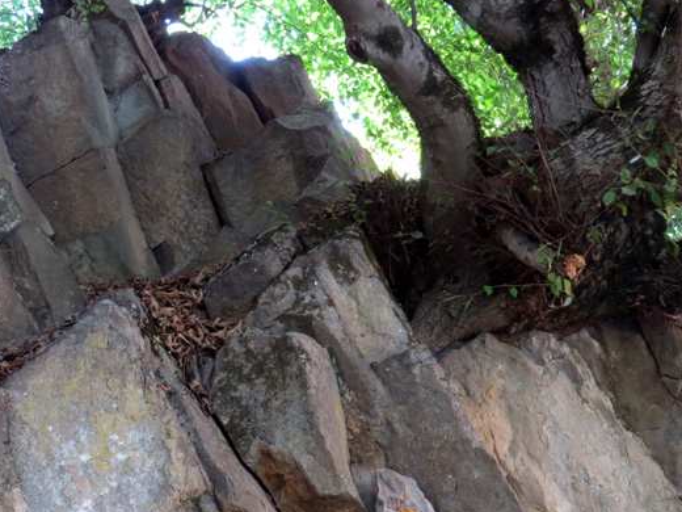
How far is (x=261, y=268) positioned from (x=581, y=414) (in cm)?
221

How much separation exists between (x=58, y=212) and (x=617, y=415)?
3988 mm

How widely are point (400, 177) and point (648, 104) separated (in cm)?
167

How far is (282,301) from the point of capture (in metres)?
5.52

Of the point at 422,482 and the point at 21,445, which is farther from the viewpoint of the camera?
the point at 422,482

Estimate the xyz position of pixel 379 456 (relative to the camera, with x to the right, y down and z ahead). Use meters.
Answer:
(0.20, 1.05, 5.19)

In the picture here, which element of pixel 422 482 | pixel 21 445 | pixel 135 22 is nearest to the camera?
pixel 21 445

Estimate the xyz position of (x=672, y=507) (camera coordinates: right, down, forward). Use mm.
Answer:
(2023, 1531, 6070)

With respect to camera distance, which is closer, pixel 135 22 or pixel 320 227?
pixel 320 227

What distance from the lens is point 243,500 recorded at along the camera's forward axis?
14.9 ft

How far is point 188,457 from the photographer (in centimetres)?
450

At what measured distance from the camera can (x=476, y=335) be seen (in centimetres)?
611

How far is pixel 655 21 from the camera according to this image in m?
6.06

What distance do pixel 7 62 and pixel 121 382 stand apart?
351cm

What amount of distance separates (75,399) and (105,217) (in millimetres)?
2499

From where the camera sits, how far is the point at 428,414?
5.25 metres

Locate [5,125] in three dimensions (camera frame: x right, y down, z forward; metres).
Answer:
(-2.40, -0.93, 6.86)

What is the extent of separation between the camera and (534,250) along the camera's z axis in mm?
5772

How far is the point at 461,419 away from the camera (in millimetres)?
5253

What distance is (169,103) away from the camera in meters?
7.65

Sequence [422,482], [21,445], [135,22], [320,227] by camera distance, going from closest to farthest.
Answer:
[21,445], [422,482], [320,227], [135,22]

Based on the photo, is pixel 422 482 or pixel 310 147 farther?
pixel 310 147

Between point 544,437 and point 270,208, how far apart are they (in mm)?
2398
